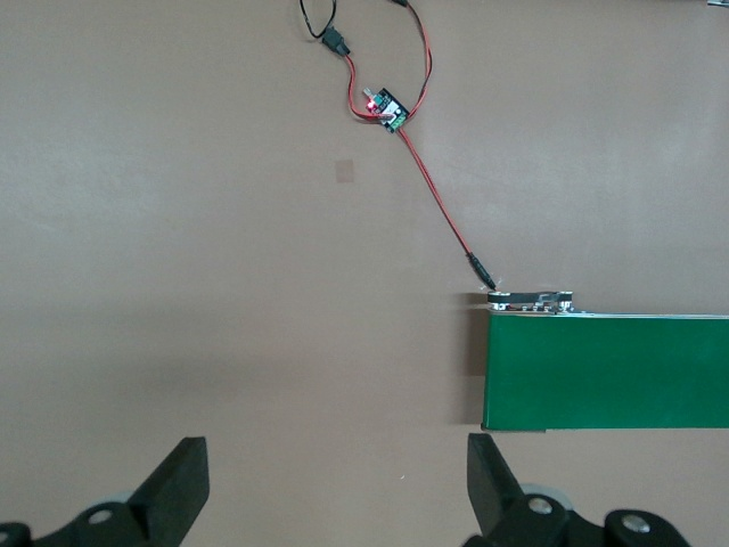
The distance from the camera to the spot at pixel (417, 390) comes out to 62.4 centimetres.
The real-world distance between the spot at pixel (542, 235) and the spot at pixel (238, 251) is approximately 41.7 centimetres.
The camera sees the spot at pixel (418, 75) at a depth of 57.9 centimetres.
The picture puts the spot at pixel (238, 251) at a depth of 58.9 centimetres.
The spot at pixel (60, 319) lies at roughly 58.3 centimetres from the camera.
